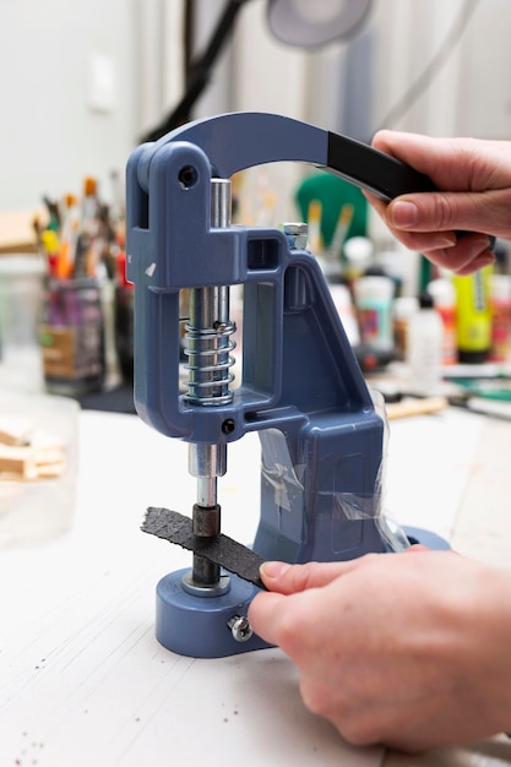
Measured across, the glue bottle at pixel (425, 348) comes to 32 mm.
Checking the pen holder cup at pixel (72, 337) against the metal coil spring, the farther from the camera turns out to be the pen holder cup.
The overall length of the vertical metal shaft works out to 191 mm.
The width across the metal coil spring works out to 21 mm.
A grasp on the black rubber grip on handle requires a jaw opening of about 22 mm.
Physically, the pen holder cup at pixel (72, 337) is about 101 mm in length.
